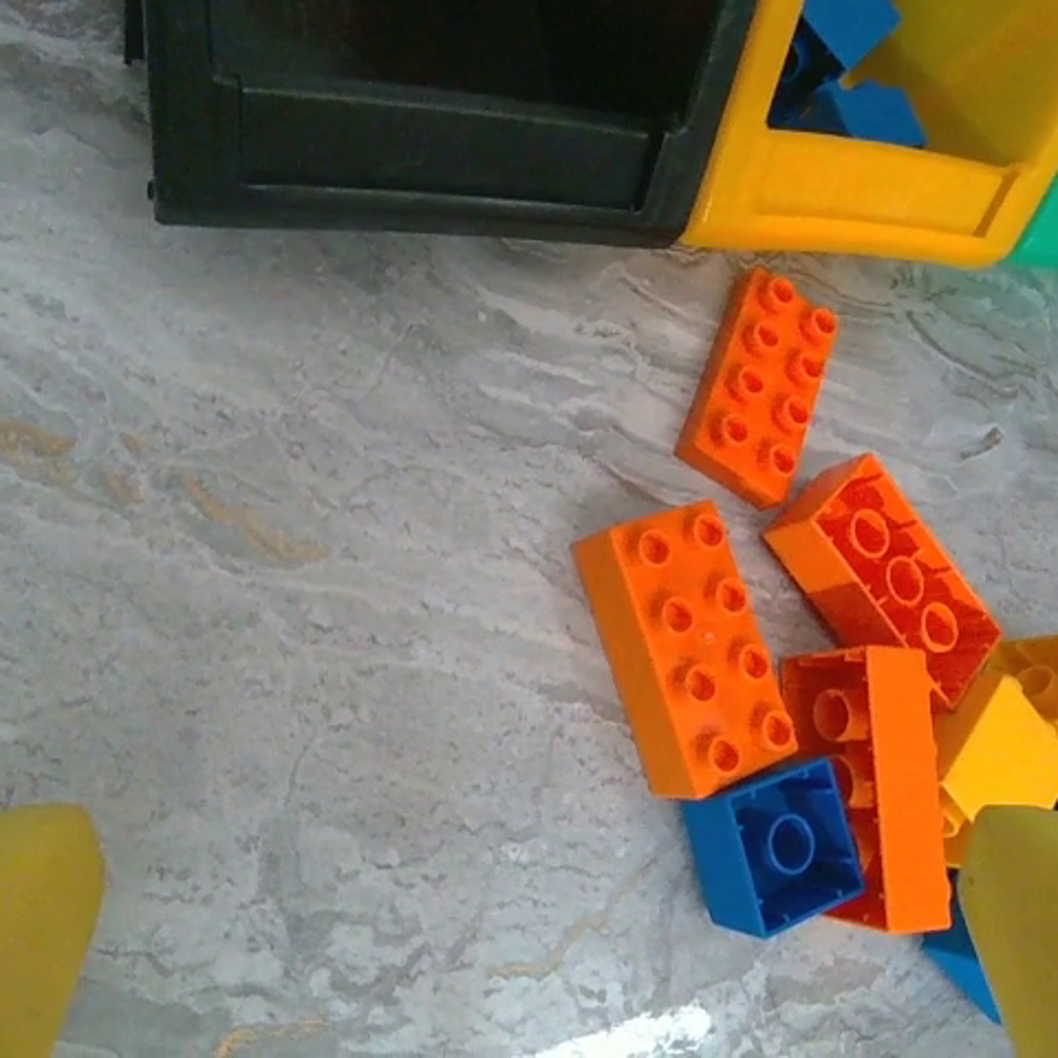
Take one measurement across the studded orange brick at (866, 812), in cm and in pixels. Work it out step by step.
Real span ≈ 6.2 cm
Opposite edges: (851, 648), (878, 927)
Span in pixels = √((878 - 851)² + (927 - 648)²) = 280 px
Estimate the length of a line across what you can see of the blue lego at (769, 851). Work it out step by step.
Real span ≈ 3.6 cm
Opposite edges: (699, 871), (850, 830)
Span in pixels = √((850 - 699)² + (871 - 830)²) = 156 px
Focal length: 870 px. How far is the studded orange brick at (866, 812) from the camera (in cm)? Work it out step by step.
Depth = focal length · real span / span in pixels = 870 · 6.2 / 280 = 19.3 cm
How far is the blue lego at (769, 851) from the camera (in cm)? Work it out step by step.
Depth = focal length · real span / span in pixels = 870 · 3.6 / 156 = 20.1 cm
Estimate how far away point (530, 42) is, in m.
0.239
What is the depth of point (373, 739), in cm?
18.3
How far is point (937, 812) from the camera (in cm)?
20.1
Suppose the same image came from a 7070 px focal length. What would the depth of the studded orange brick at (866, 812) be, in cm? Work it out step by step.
Depth = focal length · real span / span in pixels = 7070 · 6.2 / 280 = 156.6 cm
